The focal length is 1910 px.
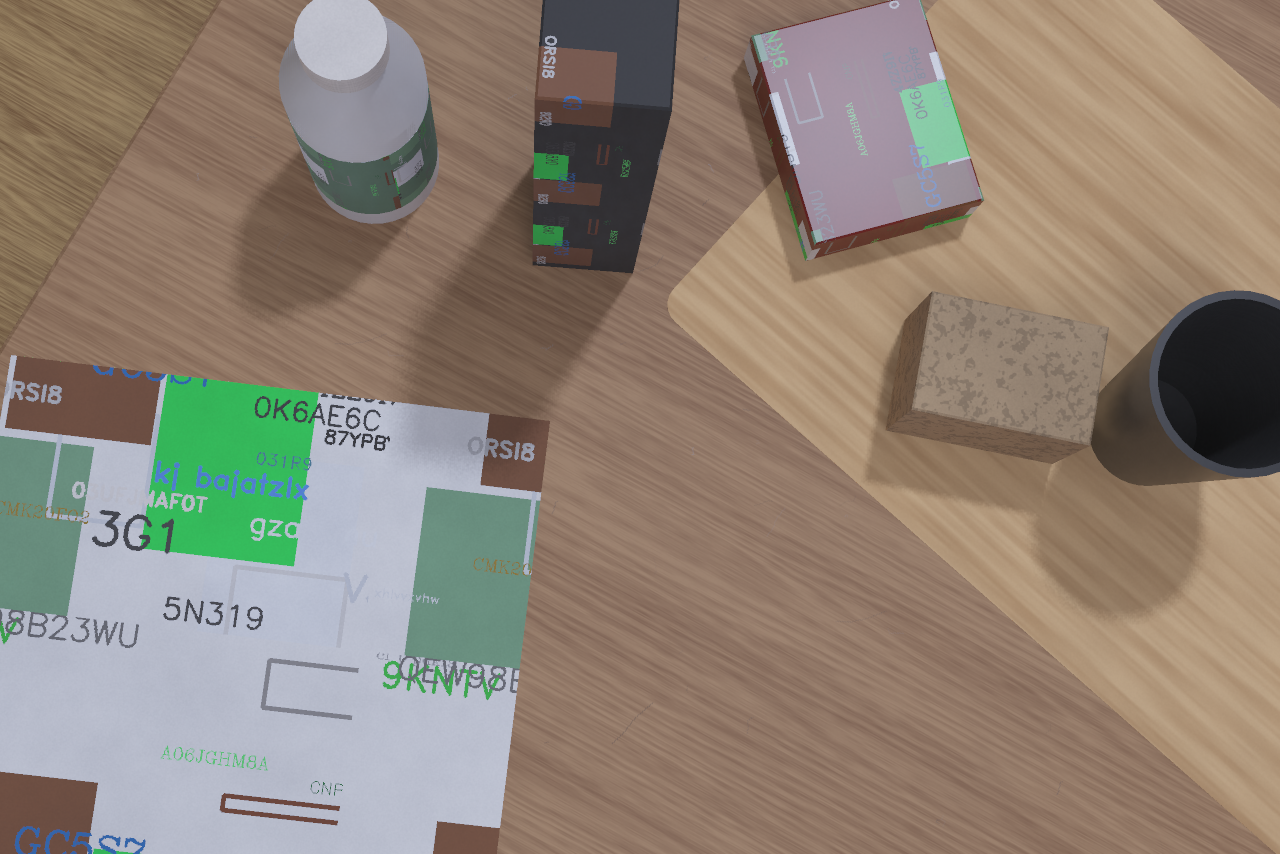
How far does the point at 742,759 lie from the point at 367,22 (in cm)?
31.0

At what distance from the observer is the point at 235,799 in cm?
72.1

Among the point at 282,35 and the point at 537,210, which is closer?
the point at 537,210

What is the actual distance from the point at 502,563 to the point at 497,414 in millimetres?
58

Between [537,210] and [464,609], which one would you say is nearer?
[537,210]

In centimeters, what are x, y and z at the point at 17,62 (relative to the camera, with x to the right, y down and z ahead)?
(-46.4, -27.2, 142.6)

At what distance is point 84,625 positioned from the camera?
0.727 m

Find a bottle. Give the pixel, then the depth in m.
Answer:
(360,110), 0.643 m

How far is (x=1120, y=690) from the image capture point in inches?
29.40

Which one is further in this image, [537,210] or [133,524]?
[133,524]

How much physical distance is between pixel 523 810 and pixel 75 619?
18.5 centimetres

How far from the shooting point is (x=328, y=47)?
61.9 centimetres

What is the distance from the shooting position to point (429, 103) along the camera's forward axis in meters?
0.685

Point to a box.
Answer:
(997, 378)

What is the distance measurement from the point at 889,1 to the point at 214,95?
27.0cm

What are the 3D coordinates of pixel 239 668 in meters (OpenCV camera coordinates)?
(-0.152, 0.092, 0.728)

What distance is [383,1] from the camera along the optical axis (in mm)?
771

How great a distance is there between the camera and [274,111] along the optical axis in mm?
762

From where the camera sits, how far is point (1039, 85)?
782mm
